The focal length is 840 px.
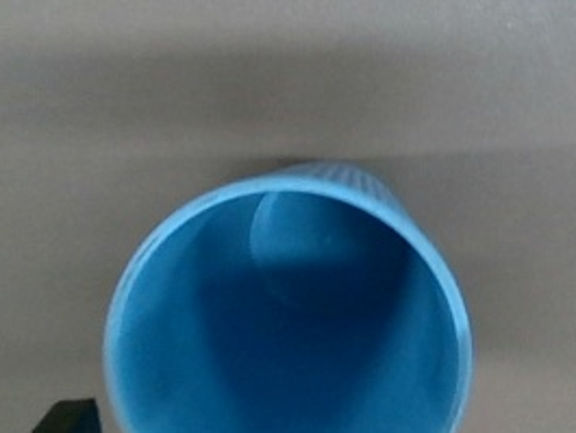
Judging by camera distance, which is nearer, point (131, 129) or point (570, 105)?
point (570, 105)

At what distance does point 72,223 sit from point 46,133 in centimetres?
3.2

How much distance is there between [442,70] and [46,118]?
0.136 m

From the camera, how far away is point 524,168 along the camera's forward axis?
281 millimetres

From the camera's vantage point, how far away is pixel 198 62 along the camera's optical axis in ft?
0.943

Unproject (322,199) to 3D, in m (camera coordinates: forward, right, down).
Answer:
(0.292, 0.012, -0.006)

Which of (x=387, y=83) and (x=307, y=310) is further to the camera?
(x=307, y=310)

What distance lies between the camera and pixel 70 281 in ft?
1.021

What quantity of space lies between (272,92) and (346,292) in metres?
0.074

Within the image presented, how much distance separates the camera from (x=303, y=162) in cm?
29.1

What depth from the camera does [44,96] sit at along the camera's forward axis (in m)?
0.297

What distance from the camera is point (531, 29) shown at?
0.886 feet

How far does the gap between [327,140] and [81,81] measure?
0.282ft

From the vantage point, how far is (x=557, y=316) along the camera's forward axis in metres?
0.292

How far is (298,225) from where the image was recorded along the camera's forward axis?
29.5 cm

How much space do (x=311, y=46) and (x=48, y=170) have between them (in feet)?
0.331

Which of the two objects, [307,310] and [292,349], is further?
[307,310]

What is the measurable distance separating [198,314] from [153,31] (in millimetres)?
97

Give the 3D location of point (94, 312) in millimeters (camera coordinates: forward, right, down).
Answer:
(313, -67, 32)

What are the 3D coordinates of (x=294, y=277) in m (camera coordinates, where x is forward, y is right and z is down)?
(0.300, 0.003, 0.021)

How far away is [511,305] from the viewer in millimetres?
293
